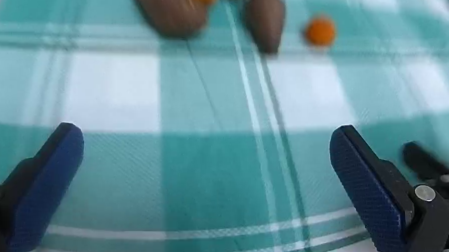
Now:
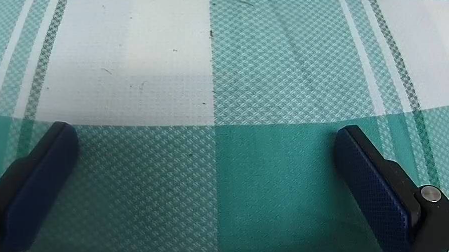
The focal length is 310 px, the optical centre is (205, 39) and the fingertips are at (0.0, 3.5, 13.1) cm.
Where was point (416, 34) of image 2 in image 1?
[292, 84]
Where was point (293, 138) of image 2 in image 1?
[203, 142]
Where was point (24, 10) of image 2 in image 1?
[38, 59]
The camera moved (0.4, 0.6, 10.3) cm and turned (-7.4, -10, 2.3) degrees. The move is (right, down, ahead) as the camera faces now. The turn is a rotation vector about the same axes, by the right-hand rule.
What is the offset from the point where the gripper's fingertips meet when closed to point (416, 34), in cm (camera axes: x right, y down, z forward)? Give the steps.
In image 1: (292, 84)
Lens distortion: too large to triangulate
Depth ≈ 14.3 cm
Right of the camera ≈ 11.8 cm
Down from the camera ≈ -0.3 cm
From the fingertips = (right, down, depth) − fingertips = (11.8, -0.3, 14.3) − (0.0, 3.5, 13.1) = (11.8, -3.8, 1.2) cm
Between the fingers? no
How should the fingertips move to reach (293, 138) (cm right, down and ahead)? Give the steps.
In image 1: (203, 142)
Lens distortion: small
Corrected for the turn = (203, 142) rotated by (7.4, 10, -2.3) degrees = (260, 99)
Parallax in y = 99 − 138 = -39 px
Pixels from centre = 99 − 39 = 60 px
Depth = (focal length × move down − pixels from centre × move ahead) ÷ parallax = (310 × 0.6 − 60 × 10.3) ÷ (-39) = (186 − 618) ÷ (-39) = -432 ÷ (-39) = 11.1 cm
Right of the camera ≈ 3.4 cm
Down from the camera ≈ 3.8 cm
From the fingertips = (right, down, depth) − fingertips = (3.4, 3.8, 11.1) − (0.0, 3.5, 13.1) = (3.4, 0.3, -2.0) cm
Between the fingers? maybe
